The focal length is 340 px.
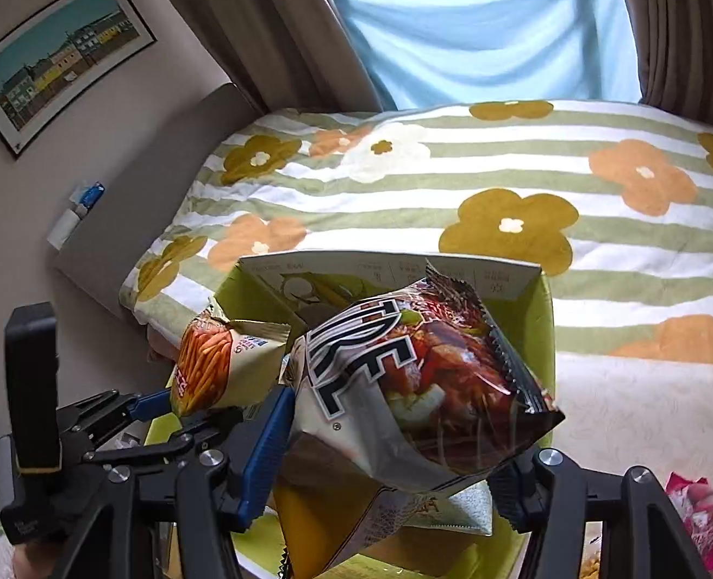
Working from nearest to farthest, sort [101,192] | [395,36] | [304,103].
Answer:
1. [101,192]
2. [395,36]
3. [304,103]

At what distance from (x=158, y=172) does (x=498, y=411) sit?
1284 millimetres

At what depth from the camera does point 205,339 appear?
0.20m

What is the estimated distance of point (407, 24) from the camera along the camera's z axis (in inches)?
37.26

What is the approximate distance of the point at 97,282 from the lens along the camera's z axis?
2.550 feet

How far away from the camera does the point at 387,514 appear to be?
3.87 inches

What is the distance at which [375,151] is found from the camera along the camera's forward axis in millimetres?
916

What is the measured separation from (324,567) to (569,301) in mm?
524

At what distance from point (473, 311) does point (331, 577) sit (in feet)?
0.71

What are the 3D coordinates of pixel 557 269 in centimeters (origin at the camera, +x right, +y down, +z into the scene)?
(34.8, -4.0, 50.3)

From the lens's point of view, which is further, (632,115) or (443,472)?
(632,115)

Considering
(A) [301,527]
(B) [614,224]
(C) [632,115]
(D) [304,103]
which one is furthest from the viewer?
(D) [304,103]

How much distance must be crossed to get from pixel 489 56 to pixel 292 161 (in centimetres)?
83.2

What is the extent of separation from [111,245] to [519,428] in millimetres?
1137

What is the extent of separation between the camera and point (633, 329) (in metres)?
0.36

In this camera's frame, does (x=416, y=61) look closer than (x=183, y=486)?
No

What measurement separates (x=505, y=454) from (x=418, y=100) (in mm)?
1407

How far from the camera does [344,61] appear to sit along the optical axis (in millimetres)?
1081

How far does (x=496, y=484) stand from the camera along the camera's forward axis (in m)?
0.08

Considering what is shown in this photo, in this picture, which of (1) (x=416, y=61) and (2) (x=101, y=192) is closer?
(2) (x=101, y=192)

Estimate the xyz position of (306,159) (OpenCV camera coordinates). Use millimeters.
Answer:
(-167, -428, 1030)

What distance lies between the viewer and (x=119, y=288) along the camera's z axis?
843 millimetres

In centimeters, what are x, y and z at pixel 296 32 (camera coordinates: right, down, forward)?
(-25.6, -102.4, 101.8)
